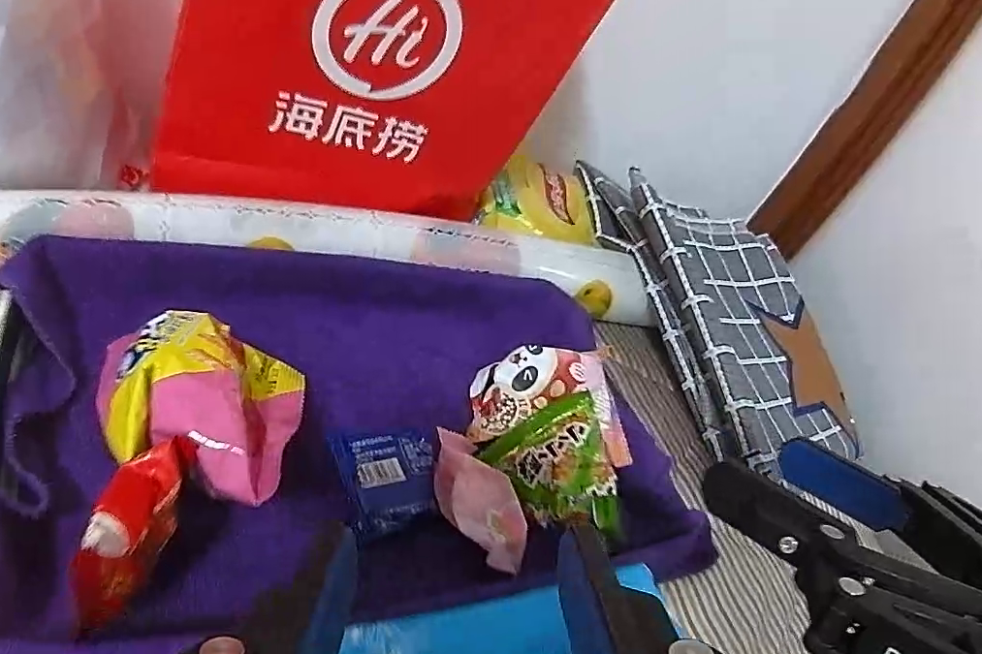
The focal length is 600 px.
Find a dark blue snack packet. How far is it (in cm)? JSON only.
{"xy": [386, 470], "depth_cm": 26.8}
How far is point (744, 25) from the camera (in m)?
0.450
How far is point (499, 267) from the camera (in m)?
0.390
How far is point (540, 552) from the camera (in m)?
0.290
